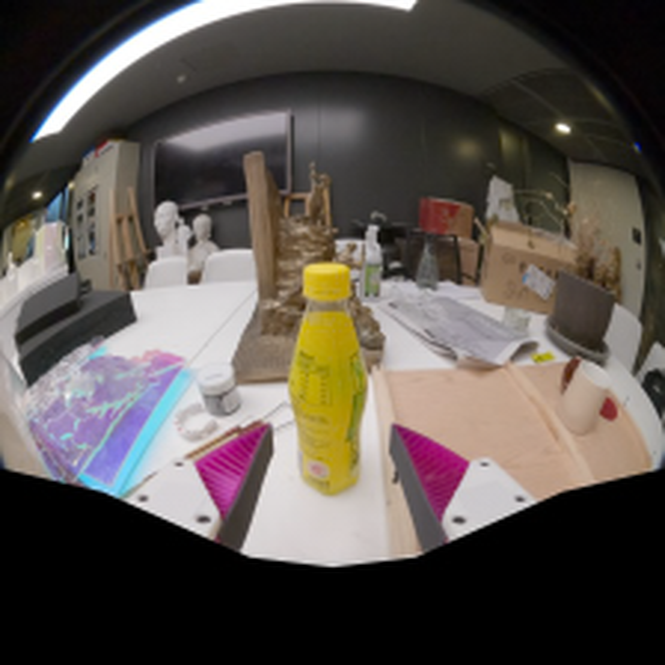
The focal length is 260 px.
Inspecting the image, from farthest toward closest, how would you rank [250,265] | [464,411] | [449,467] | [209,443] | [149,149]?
[149,149] > [250,265] > [464,411] > [209,443] > [449,467]

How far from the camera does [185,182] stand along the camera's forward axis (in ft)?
6.278

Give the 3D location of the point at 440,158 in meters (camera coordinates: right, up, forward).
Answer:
(1.076, 1.725, 1.993)

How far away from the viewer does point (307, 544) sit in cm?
18.0

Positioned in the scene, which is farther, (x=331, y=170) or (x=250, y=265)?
(x=331, y=170)

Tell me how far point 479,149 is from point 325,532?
10.427 feet

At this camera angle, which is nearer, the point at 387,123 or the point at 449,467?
the point at 449,467

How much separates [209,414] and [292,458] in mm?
152

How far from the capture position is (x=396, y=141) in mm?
1929

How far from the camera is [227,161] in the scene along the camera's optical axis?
6.167 ft

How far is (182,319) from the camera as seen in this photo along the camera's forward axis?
0.682 meters

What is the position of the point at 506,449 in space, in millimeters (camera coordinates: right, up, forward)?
(230, -157, 259)

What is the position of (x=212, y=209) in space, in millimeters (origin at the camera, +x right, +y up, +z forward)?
(-1192, 1208, 2160)

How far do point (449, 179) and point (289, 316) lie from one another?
2518mm

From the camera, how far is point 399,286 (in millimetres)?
928

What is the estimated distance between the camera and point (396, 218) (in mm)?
2261

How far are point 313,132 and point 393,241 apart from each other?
4.324 ft

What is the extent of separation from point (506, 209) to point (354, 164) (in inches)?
58.27

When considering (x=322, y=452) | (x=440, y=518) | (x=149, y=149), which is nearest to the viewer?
(x=440, y=518)

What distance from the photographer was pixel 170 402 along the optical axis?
0.339 meters

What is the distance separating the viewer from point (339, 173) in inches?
81.76

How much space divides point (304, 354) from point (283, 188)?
7.565 ft
